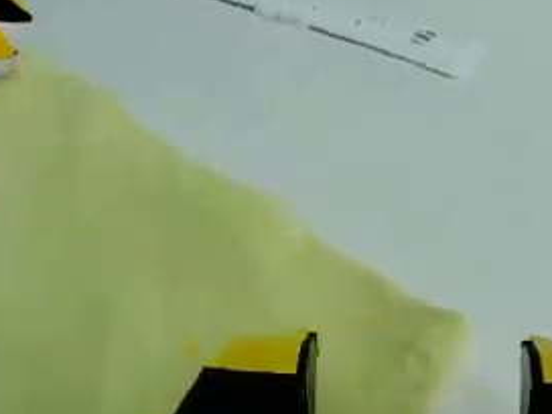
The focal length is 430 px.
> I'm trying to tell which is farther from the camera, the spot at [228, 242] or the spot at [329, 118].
spot at [329, 118]
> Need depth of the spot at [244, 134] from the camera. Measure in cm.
22.8
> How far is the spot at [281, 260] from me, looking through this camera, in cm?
17.1
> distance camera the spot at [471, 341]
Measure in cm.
14.1
